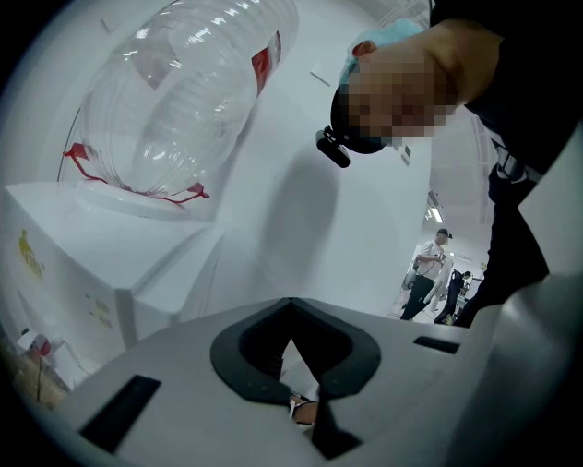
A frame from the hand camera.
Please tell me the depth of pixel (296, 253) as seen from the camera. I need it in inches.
15.6
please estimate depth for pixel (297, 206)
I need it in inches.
14.7
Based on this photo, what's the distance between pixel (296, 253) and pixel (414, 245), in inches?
31.6
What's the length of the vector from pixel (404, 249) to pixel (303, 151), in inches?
28.6
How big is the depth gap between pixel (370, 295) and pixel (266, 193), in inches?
9.5
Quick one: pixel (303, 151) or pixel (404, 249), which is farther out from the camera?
pixel (404, 249)
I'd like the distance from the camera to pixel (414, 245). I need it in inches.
27.3
